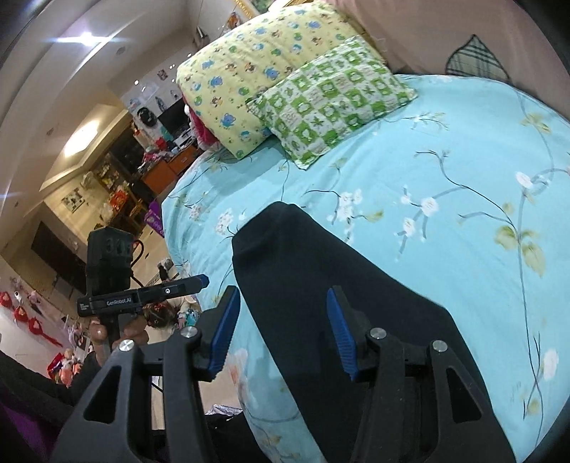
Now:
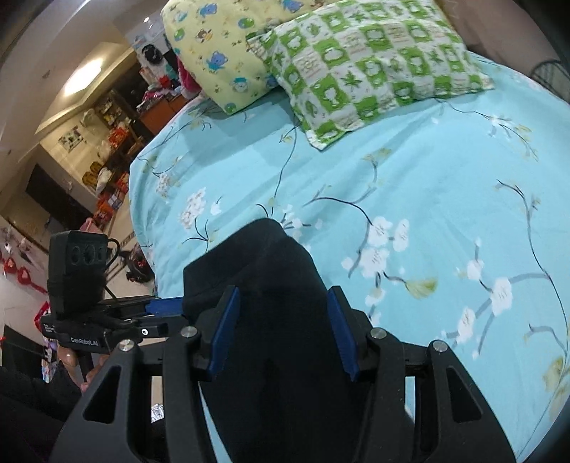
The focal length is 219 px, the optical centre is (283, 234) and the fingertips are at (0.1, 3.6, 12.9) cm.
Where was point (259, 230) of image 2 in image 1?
[277, 206]
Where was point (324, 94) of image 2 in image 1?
[302, 134]
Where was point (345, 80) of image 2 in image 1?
[313, 123]
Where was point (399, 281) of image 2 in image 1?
[360, 217]
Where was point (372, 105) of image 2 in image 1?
[333, 135]
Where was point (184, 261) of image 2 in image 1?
[223, 253]
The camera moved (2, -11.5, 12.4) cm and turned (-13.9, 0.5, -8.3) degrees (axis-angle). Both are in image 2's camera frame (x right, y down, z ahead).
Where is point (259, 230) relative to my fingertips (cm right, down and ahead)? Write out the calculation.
Match in image 1: (277, 206)
Lens distortion: small
With the camera's turn undone = (277, 206) rotated by (13.9, -0.5, 8.3) degrees = (283, 149)
Shift in y = 149 - 230 = -81 px
Pixels from centre = 149 - 234 = -85 px
Depth = (focal length * move down - pixels from centre * move ahead) / shift = (219 * (-11.5) - (-85) * 12.4) / (-81) = (-2518.5 - (-1054)) / (-81) = -1464.5 / (-81) = 18.1 cm
Right of the camera = (x - centre x) * depth / focal length = (259 - 283) * 18.1 / 219 = -2.0 cm
Down from the camera = (y - centre y) * depth / focal length = (230 - 234) * 18.1 / 219 = -0.3 cm
Offset = (right, down, depth) - fingertips = (-2.0, -0.3, 18.1) - (0.1, 3.6, 12.9) = (-2.1, -3.9, 5.2) cm
If I closed now, would that point be between the fingertips? no
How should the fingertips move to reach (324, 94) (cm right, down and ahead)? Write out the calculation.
Match in image 1: (302, 134)
Lens distortion: too large to triangulate
Depth by eye ~ 24.2 cm
Right of the camera ~ 5.4 cm
Down from the camera ~ -18.4 cm
Offset = (right, down, depth) - fingertips = (5.4, -18.4, 24.2) - (0.1, 3.6, 12.9) = (5.3, -22.0, 11.3) cm
If I closed now, would that point be between the fingertips? no
